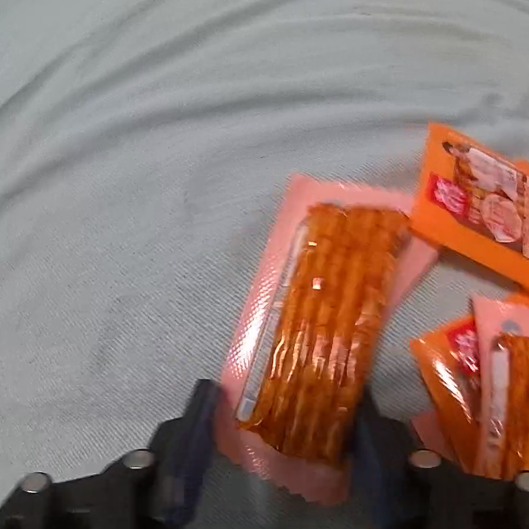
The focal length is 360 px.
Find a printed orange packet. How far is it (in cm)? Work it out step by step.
Location: (341, 257)
Edges: (245, 303), (372, 352)
Apparent size = sqrt((372 - 245)^2 + (352 - 303)^2) = 136 px
Actual size: about 4.5 cm
Distance = focal length * actual size / apparent size = 360 * 4.5 / 136 = 11.9 cm
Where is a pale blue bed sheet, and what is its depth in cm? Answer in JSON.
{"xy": [47, 243], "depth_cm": 13.5}
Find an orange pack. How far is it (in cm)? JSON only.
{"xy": [494, 211], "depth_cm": 12.8}
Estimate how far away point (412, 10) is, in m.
0.189
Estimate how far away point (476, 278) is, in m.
0.125
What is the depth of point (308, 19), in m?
0.182
